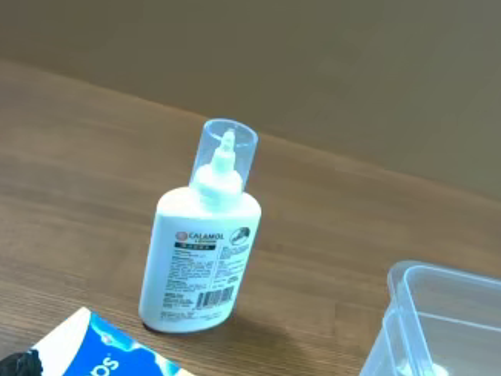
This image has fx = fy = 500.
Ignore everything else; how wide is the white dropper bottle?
~59 millimeters
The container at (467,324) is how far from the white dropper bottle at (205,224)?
~167 millimeters
